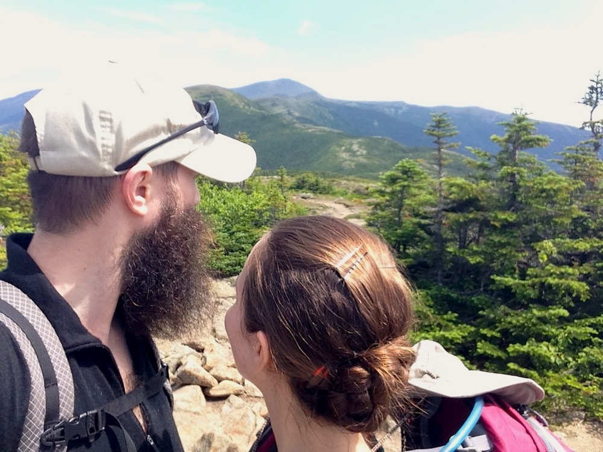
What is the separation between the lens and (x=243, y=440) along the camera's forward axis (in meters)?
3.93

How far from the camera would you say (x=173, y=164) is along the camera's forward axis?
1563mm

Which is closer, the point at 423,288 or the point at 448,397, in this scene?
the point at 448,397

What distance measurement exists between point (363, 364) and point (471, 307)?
7732 mm

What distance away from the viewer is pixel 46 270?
1.37 metres

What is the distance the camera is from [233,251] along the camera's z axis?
1184 centimetres

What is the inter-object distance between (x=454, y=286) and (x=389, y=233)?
1774 millimetres

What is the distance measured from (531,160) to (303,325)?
807 cm

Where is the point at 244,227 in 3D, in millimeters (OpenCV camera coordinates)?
(-1683, 45, 13039)

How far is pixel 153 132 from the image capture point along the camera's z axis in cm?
145

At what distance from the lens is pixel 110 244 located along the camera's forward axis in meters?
1.47

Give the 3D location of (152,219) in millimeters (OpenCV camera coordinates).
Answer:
(-515, -24, 1524)

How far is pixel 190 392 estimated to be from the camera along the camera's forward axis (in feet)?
15.6

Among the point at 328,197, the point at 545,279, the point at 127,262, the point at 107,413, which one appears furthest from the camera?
the point at 328,197

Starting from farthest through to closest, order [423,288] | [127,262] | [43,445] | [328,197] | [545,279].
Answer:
[328,197] > [423,288] > [545,279] > [127,262] > [43,445]

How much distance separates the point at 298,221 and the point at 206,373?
4.28 metres

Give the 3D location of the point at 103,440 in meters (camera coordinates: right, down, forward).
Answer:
(-0.56, 0.61, 1.25)

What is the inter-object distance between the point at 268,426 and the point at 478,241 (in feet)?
27.5

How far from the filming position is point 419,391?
1.37 m

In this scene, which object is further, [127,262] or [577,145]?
[577,145]

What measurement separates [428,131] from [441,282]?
3.12 metres

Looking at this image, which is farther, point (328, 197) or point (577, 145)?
point (328, 197)

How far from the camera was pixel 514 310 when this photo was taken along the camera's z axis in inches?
297
